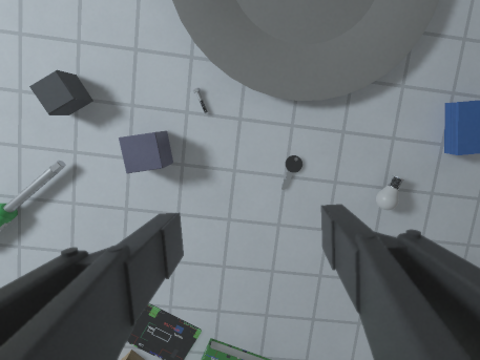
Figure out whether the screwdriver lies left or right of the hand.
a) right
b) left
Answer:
b
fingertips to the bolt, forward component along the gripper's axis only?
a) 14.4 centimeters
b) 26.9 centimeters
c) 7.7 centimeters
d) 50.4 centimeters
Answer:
a
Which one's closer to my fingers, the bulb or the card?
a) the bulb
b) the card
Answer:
a
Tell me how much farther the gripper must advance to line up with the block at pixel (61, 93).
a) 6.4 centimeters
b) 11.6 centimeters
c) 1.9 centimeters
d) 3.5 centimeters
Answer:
b
